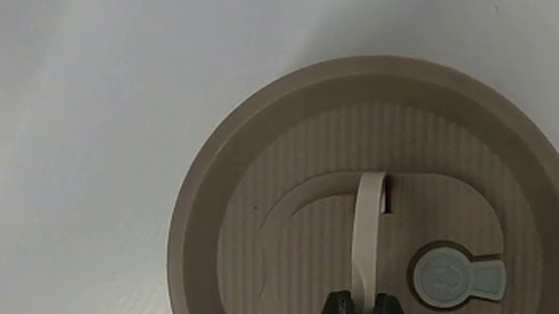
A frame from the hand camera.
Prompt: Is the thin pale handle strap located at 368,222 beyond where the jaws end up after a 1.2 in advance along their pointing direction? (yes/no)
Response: no

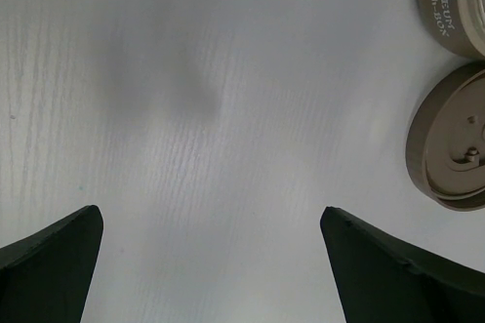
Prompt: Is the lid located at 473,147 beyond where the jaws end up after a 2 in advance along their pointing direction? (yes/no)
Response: yes

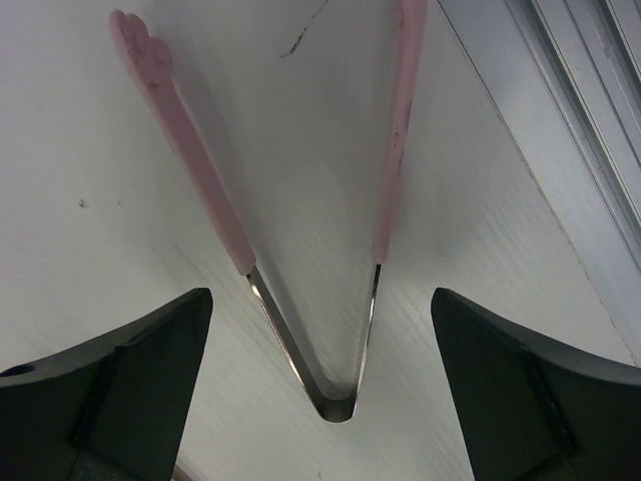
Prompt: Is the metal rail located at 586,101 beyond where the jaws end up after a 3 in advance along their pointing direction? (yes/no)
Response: no

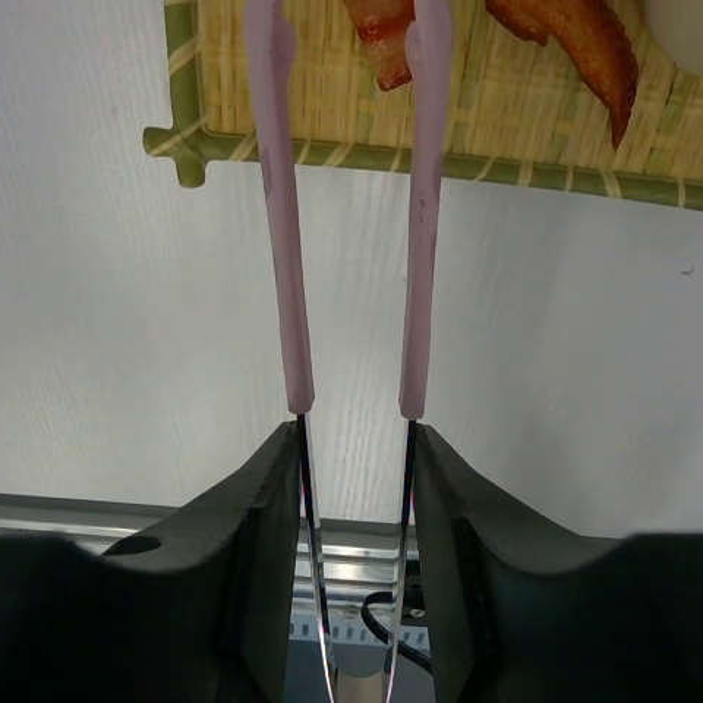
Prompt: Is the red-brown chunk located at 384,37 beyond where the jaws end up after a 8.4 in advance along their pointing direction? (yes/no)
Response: no

